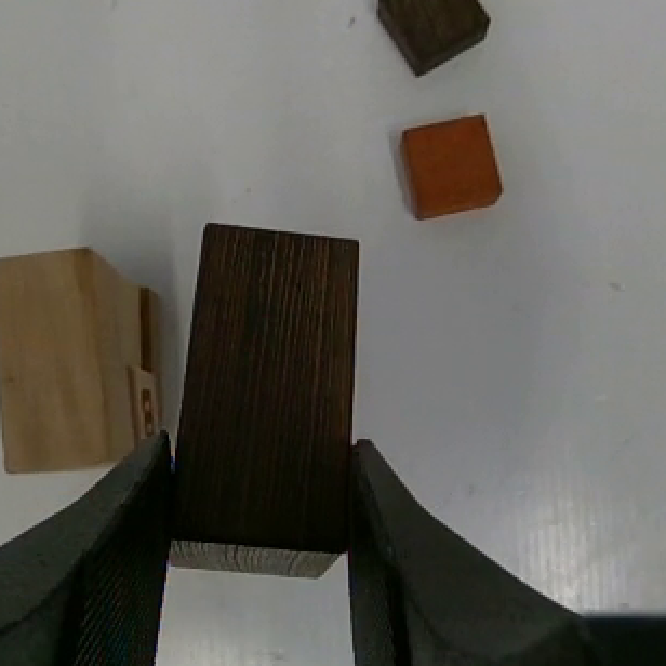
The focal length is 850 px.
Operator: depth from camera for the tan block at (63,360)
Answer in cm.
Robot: 22.9 centimetres.
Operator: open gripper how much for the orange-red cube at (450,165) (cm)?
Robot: 3.1 centimetres.
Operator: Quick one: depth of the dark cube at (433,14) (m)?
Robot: 0.299 metres.
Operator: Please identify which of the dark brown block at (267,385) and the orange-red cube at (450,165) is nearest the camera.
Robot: The dark brown block.
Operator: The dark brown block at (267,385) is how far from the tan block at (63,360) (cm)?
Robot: 9.9 centimetres.
